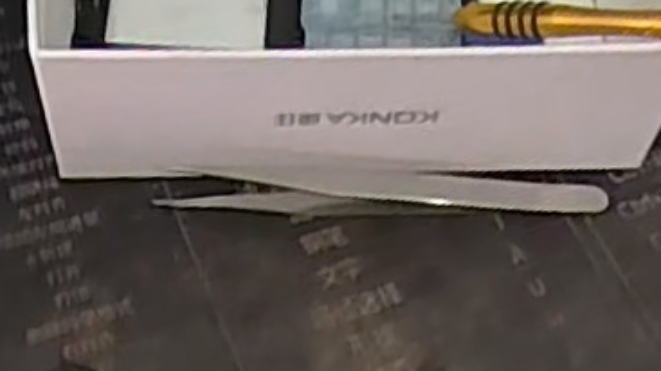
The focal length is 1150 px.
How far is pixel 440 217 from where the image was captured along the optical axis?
33.9 cm

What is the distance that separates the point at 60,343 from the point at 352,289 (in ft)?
0.27

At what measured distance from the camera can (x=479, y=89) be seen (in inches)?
12.50

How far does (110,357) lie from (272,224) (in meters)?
0.06

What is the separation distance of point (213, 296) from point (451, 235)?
72mm

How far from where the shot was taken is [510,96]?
0.32 metres

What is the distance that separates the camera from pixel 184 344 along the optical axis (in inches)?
12.06

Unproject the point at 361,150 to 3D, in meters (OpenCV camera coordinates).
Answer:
(0.008, -0.010, 0.324)

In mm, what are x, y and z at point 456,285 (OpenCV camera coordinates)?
(35, 28, 324)

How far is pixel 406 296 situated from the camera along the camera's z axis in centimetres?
32.1

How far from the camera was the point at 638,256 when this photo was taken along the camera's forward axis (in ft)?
1.10

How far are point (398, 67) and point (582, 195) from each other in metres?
0.07

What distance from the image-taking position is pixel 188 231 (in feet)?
1.07

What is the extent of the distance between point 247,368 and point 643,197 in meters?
0.13

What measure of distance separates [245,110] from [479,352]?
0.09m

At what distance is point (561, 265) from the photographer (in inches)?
13.04

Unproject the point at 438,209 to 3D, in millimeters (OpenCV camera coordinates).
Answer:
(31, 7, 339)

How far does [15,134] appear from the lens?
0.34 metres
